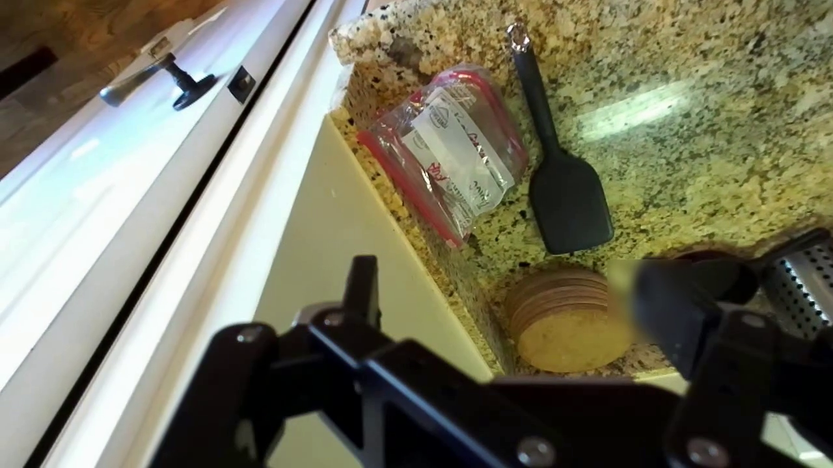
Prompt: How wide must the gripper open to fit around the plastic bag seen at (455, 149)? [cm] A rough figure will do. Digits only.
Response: 15

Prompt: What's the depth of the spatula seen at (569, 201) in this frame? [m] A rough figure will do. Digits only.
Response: 0.65

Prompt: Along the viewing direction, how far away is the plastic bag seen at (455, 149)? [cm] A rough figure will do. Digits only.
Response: 53

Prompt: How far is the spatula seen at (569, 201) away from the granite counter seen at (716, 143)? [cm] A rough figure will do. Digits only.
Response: 19

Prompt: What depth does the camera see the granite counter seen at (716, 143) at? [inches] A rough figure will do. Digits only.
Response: 23

